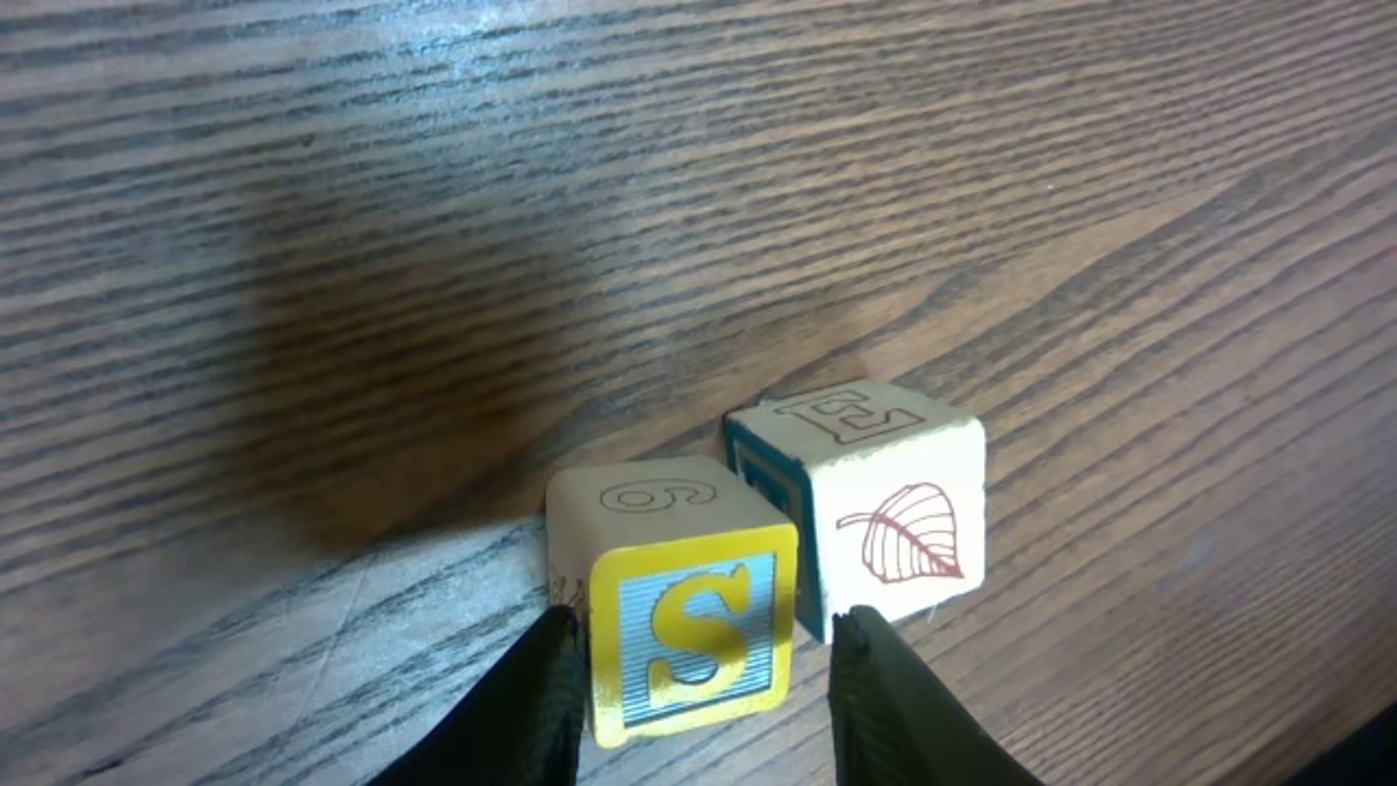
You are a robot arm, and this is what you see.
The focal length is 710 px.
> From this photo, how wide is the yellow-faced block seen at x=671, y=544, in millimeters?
approximately 28 millimeters
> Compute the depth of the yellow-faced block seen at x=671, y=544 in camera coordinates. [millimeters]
approximately 89 millimeters
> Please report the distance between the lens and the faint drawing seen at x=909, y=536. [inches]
approximately 4 inches
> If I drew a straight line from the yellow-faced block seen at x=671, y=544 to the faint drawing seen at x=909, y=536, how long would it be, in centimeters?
approximately 4 centimeters
